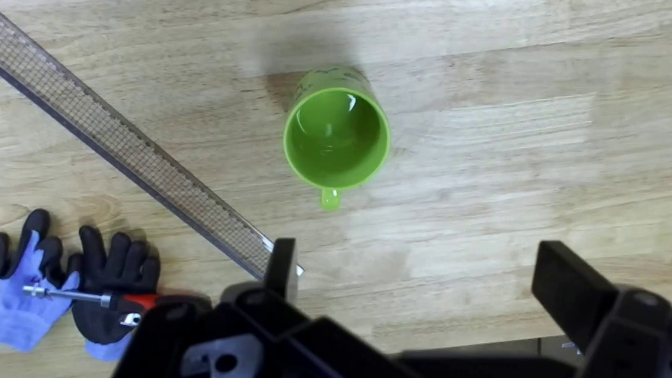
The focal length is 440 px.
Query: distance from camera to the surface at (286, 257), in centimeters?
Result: The depth is 14.0 cm.
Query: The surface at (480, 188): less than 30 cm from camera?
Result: No
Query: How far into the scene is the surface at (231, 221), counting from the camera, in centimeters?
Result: I'd say 48.6 cm.
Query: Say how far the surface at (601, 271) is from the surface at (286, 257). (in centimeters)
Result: Around 53.4 cm, point to point.
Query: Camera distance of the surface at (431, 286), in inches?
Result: That's 21.3 in.
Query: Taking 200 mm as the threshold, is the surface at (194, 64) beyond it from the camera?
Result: Yes
